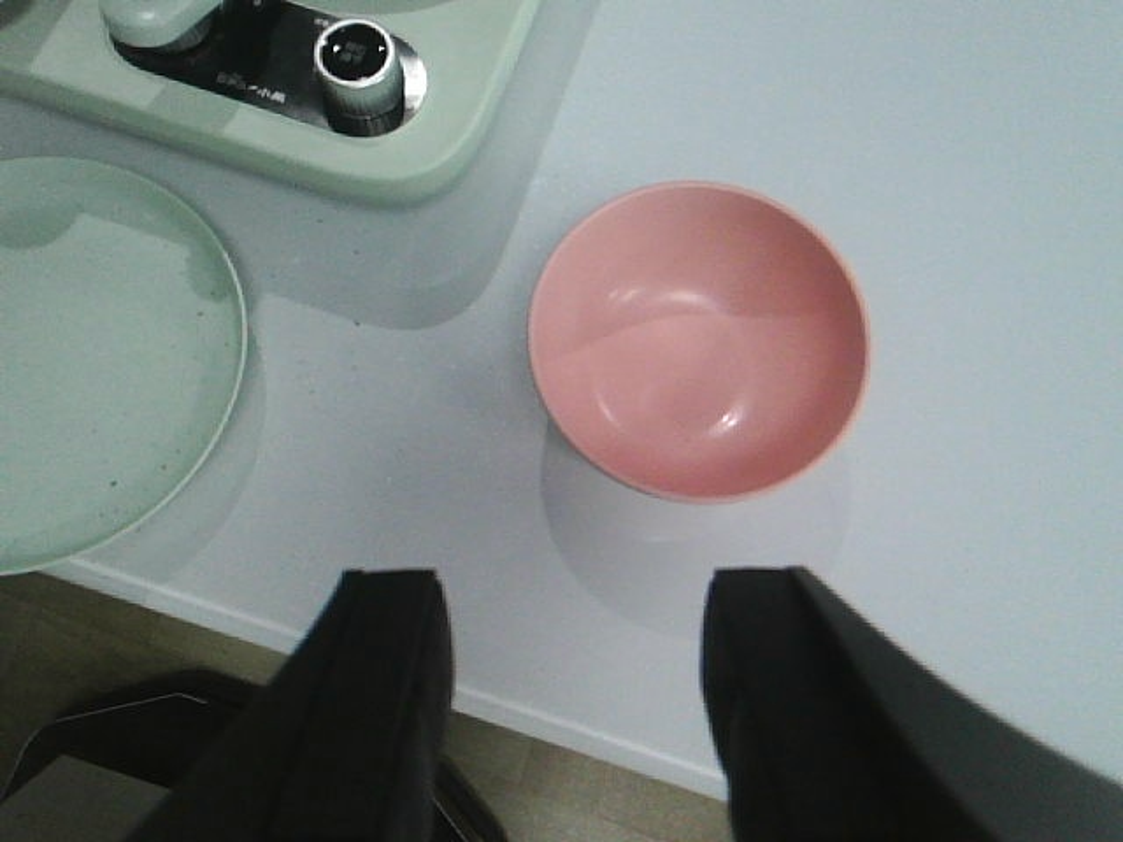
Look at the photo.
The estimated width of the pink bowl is 13 cm.
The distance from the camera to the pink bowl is 38 cm.
